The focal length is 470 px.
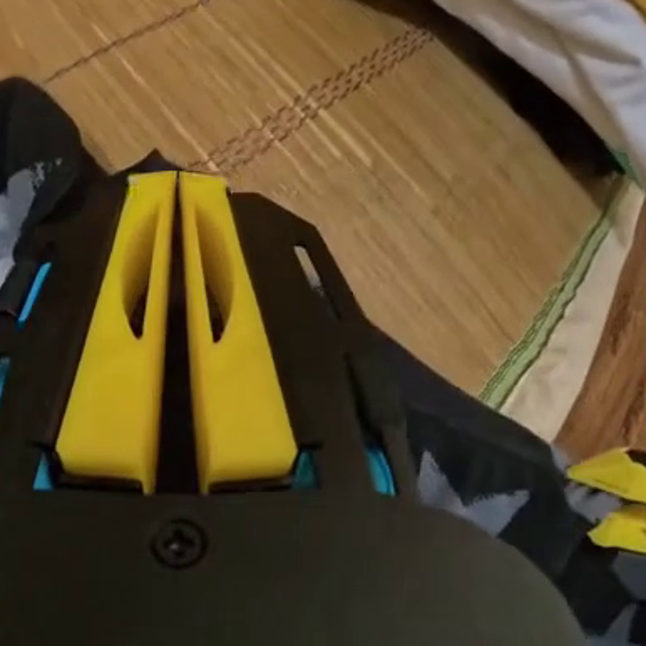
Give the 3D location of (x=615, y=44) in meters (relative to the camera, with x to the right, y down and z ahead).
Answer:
(0.160, -0.124, 0.194)

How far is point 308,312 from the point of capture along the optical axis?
8.9 cm

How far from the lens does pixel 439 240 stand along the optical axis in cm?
24.9

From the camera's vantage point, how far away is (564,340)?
10.64 inches

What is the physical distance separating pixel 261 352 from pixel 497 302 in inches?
8.06

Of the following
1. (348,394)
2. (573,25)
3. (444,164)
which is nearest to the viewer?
(348,394)

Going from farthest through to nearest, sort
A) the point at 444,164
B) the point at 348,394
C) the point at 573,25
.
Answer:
the point at 444,164 > the point at 573,25 > the point at 348,394

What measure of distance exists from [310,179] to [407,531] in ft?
0.63

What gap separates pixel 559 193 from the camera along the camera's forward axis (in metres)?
0.29

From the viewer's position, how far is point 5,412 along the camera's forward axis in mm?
62

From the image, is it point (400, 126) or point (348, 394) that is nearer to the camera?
point (348, 394)

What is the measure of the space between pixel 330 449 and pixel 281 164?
180mm

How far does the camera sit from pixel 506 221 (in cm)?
26.8

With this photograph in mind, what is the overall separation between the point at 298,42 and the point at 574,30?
0.15 meters

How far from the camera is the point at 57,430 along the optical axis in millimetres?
64

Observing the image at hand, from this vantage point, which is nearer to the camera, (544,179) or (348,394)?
(348,394)

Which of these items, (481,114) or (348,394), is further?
(481,114)

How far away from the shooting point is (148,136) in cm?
20.0

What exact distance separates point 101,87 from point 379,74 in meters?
0.16

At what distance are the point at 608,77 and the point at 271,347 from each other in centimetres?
24.3

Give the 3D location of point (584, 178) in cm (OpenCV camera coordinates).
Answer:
(18.9, -8.7, 30.3)

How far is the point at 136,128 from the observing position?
0.20m

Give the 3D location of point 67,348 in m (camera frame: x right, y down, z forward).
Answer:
(-0.042, 0.006, 0.072)
